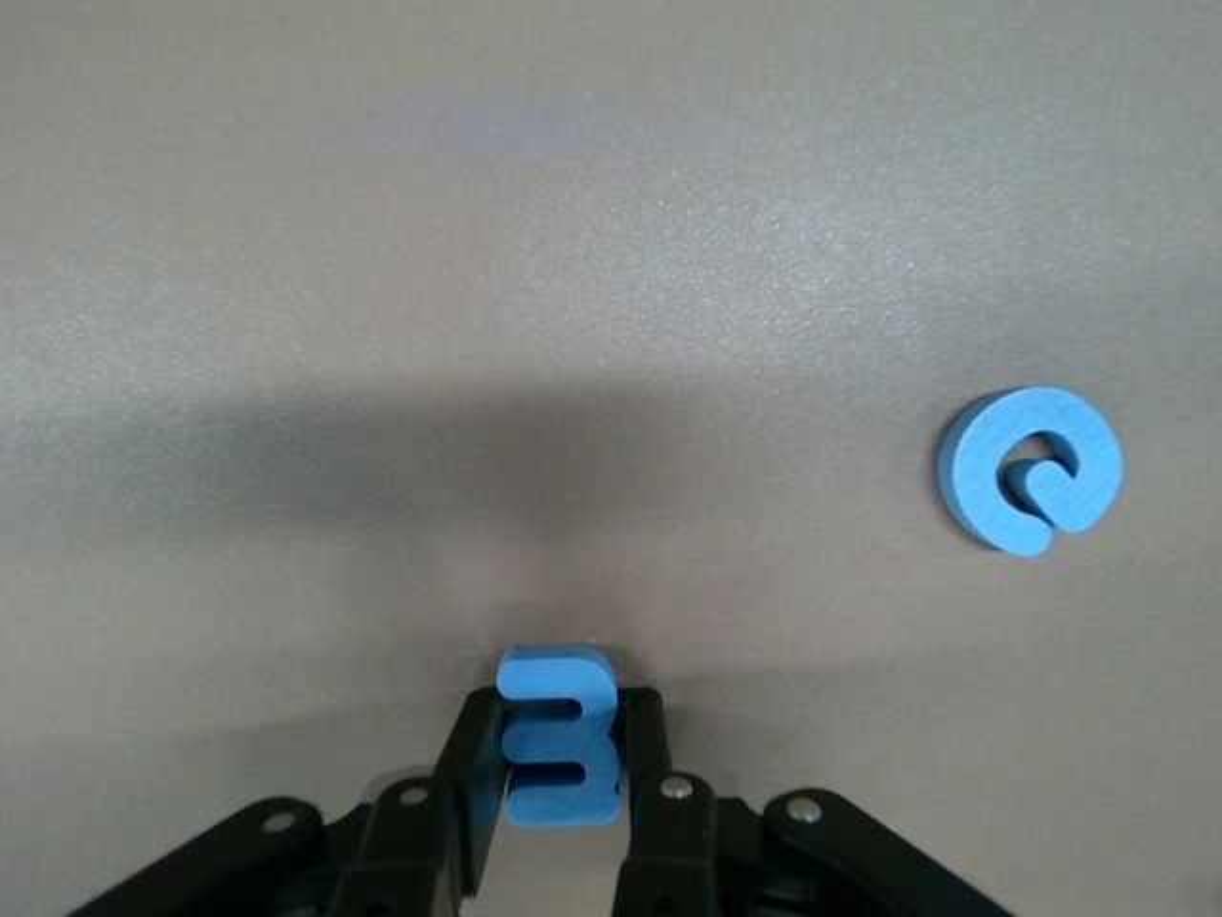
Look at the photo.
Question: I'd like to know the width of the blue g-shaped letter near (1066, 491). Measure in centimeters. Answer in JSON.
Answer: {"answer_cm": 3.2}

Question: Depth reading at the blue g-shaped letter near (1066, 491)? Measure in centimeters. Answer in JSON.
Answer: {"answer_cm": 14.1}

